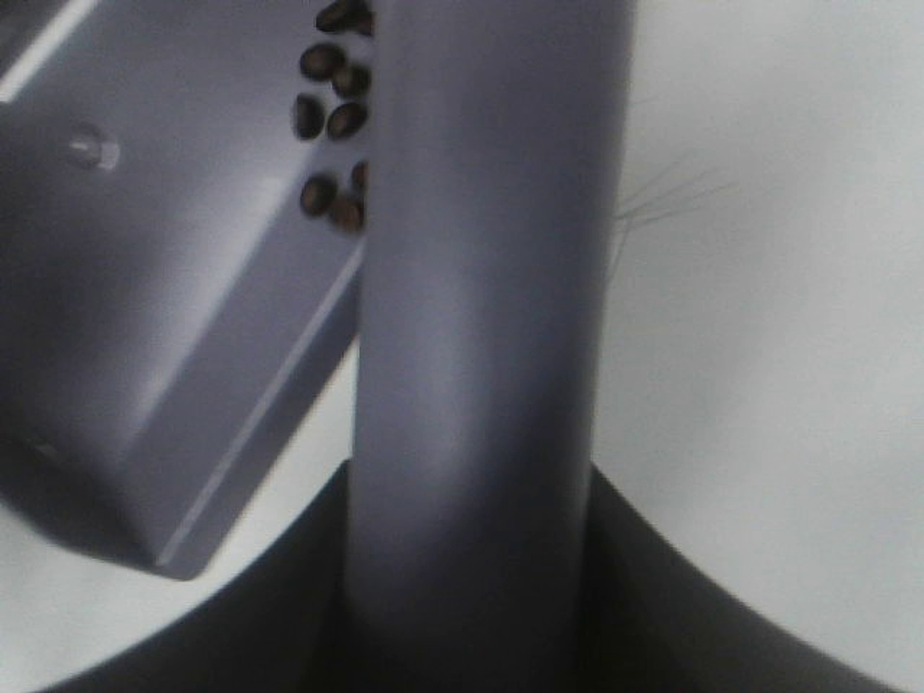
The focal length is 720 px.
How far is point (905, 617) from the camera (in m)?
0.177
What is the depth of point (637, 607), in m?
0.076
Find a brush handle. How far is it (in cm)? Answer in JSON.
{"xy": [491, 319], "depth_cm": 8.3}
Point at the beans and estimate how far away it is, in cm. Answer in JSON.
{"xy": [345, 119], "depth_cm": 15.9}
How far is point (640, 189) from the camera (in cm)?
16.1
